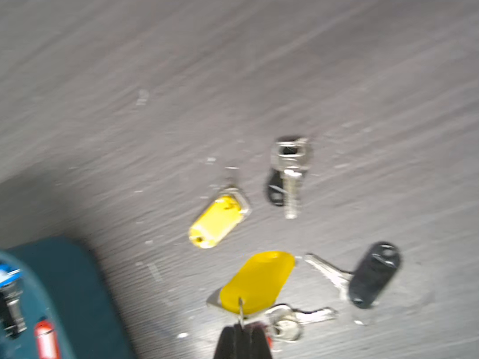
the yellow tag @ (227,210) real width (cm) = 2.4
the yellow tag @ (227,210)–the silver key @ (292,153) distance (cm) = 6.4
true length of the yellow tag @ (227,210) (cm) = 5.5
